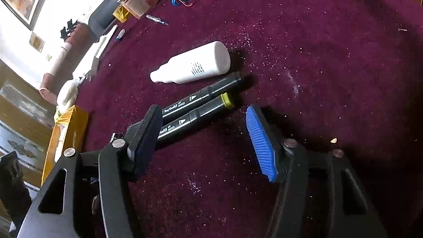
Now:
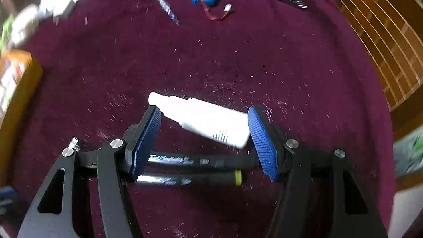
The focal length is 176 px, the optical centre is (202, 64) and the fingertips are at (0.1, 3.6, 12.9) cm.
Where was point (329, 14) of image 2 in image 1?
out of view
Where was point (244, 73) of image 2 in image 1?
[220, 23]
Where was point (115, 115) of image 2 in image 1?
[138, 106]
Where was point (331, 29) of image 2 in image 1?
out of view
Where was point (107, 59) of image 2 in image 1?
[127, 77]
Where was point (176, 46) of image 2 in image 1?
[169, 38]
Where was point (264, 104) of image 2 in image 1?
[240, 34]
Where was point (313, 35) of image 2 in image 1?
out of view
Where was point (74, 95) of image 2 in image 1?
[111, 114]
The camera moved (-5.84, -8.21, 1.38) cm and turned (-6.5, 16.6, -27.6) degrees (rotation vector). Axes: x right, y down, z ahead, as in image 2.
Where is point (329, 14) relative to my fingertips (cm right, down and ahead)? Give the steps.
In image 1: out of view, so can't triangulate
Depth ~ 23.1 cm
Right of the camera ~ 21.4 cm
Down from the camera ~ -8.4 cm
From the fingertips = (right, down, depth) - fingertips = (21.4, -8.4, 23.1) - (0.1, 3.6, 12.9) = (21.3, -12.0, 10.2) cm
Would the fingertips close on that exact spot? no
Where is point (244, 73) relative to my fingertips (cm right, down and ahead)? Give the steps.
In image 1: (220, 23)
Lens distortion: small
Corrected for the turn = (220, 23) rotated by (6.5, -16.6, 27.6) degrees = (193, 3)
Parallax in y = 3 - 73 = -70 px
Pixels from centre = 3 - 64 = -61 px
Depth = (focal length * move down - pixels from centre * move ahead) / parallax = (176 * (-8.21) - (-61) * 1.38) / (-70) = (-1444.96 - (-84.18)) / (-70) = -1360.78 / (-70) = 19.4 cm
Right of the camera ~ 4.8 cm
Down from the camera ~ 1.0 cm
From the fingertips = (right, down, depth) - fingertips = (4.8, 1.0, 19.4) - (0.1, 3.6, 12.9) = (4.7, -2.6, 6.5) cm
Would the fingertips close on that exact spot? no
